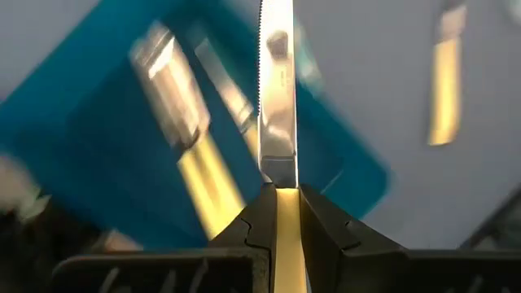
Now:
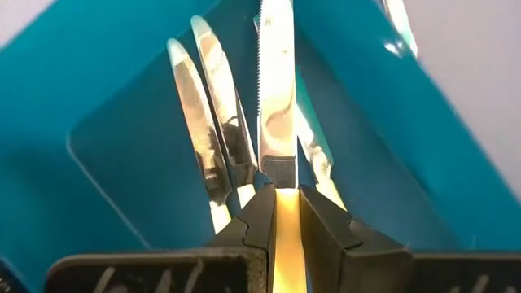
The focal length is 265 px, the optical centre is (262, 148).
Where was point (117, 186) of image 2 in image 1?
[109, 148]
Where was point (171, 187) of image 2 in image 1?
[149, 143]
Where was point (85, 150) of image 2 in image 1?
[79, 125]
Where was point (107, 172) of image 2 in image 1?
[99, 139]
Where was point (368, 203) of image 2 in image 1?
hidden
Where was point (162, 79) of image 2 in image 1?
[132, 68]
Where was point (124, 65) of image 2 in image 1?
[104, 60]
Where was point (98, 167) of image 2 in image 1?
[92, 136]
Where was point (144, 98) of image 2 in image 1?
[120, 82]
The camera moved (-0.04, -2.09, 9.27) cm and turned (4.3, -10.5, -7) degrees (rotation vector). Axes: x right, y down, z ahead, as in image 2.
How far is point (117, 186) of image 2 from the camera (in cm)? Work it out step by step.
Same point in image 1: (109, 148)
Lens distortion: small
With the camera's turn undone = (109, 148) rotated by (-4.3, 10.5, 7) degrees = (168, 153)
Disparity in x = 168 - 117 = 51 px
Pixels from centre = 168 - 262 = -94 px
Depth = (focal length * move right - pixels from centre * move ahead) / disparity = (265 * (-0.04) - (-94) * 9.27) / 51 = (-10.6 - (-871.38)) / 51 = 860.78 / 51 = 16.9 cm
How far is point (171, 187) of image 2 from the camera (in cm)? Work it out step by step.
Same point in image 1: (149, 143)
Lens distortion: small
With the camera's turn undone = (149, 143) rotated by (-4.3, 10.5, 7) degrees = (203, 153)
Disparity in y = 153 - 187 = -34 px
Pixels from centre = 153 - 148 = 5 px
Depth = (focal length * move down - pixels from centre * move ahead) / disparity = (265 * (-2.09) - 5 * 9.27) / (-34) = (-553.85 - 46.35) / (-34) = -600.2 / (-34) = 17.7 cm
